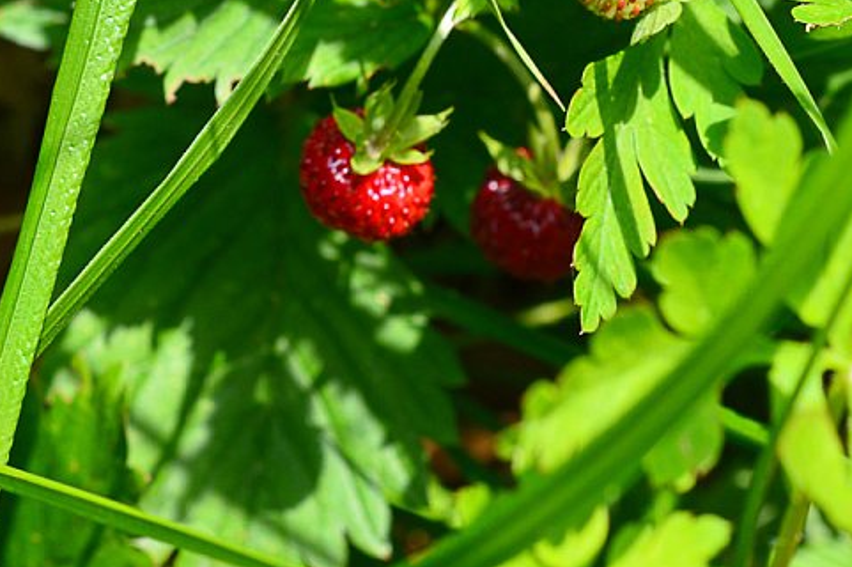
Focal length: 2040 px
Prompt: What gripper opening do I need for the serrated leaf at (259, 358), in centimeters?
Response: Something like 3.3 cm.

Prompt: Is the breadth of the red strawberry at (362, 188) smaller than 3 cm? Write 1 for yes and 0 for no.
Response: 1

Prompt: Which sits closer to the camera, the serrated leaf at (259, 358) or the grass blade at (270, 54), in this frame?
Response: The grass blade is nearer the lens.

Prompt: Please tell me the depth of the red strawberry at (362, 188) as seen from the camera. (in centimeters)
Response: 18.6 cm, roughly.

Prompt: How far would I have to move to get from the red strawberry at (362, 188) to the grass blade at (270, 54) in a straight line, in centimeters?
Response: Just about 2.5 cm.

